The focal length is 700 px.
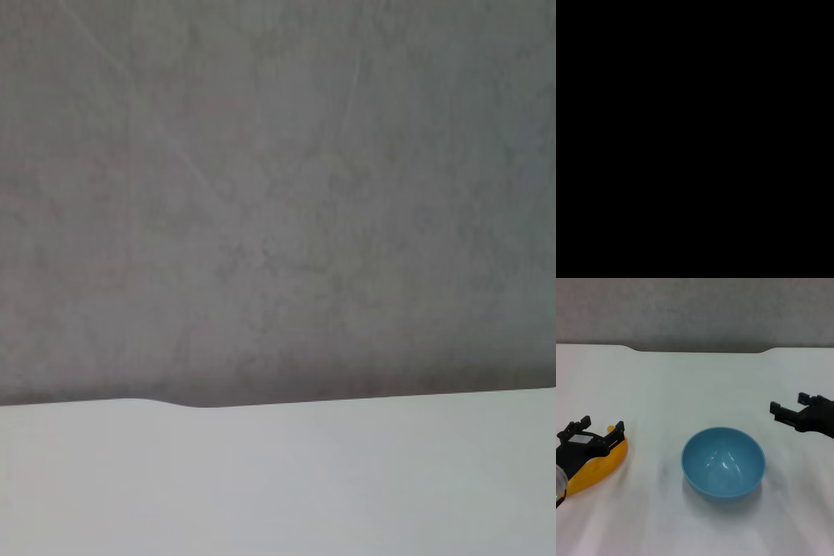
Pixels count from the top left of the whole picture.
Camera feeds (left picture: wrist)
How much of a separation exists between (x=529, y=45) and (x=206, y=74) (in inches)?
10.18

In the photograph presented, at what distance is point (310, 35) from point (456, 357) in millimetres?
302

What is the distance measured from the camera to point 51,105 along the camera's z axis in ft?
1.530

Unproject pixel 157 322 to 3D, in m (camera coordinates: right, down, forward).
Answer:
(-0.091, 0.034, 0.532)

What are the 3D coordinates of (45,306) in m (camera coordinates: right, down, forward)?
(-0.165, 0.020, 0.503)

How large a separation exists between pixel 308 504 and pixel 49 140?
28.7 cm

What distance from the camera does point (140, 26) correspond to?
46.9 cm

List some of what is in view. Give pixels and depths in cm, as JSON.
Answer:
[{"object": "grey wall", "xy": [285, 186], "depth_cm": 53.1}]

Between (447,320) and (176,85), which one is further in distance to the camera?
(447,320)

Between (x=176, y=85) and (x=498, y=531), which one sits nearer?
(x=498, y=531)

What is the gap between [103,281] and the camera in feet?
1.675

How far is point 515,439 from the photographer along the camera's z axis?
0.513 m

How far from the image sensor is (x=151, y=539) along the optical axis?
371 millimetres

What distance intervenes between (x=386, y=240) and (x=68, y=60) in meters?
0.271

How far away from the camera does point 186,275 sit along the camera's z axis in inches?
20.79

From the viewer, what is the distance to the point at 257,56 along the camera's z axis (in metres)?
0.497

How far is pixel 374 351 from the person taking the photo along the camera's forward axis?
0.597 metres

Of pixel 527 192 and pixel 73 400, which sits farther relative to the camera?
pixel 527 192
